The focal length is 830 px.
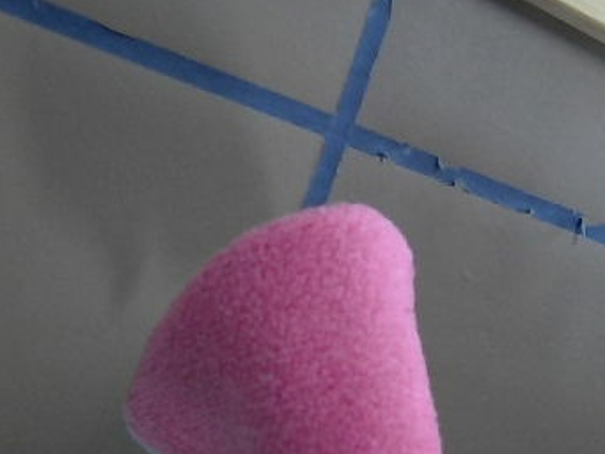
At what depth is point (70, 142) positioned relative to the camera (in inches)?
12.98

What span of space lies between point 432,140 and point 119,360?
0.162 m

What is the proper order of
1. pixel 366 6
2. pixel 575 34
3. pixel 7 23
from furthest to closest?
1. pixel 575 34
2. pixel 366 6
3. pixel 7 23

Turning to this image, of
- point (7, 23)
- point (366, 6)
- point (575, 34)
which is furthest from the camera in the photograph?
point (575, 34)

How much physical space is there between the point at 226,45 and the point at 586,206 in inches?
7.15

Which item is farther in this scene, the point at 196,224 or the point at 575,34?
the point at 575,34

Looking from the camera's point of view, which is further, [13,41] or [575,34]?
[575,34]

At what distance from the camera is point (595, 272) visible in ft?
1.272

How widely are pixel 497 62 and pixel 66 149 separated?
0.612ft

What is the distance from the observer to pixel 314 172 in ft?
1.156

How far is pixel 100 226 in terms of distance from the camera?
13.19 inches

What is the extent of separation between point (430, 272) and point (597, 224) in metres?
0.088

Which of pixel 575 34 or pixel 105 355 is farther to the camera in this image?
pixel 575 34

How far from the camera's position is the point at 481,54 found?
0.365 metres

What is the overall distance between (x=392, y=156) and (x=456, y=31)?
6.2 cm

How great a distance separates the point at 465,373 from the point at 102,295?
0.166 meters

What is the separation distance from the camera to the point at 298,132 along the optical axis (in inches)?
13.76

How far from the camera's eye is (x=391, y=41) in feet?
1.165

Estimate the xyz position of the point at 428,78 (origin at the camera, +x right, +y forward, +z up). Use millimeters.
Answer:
(55, 360, 64)

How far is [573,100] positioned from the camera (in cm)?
37.7

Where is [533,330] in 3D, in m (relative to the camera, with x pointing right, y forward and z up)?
(0.110, 0.383, -0.049)

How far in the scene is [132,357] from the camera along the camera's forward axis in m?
0.343

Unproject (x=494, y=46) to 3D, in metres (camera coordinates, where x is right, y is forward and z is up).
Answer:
(0.085, 0.366, 0.080)
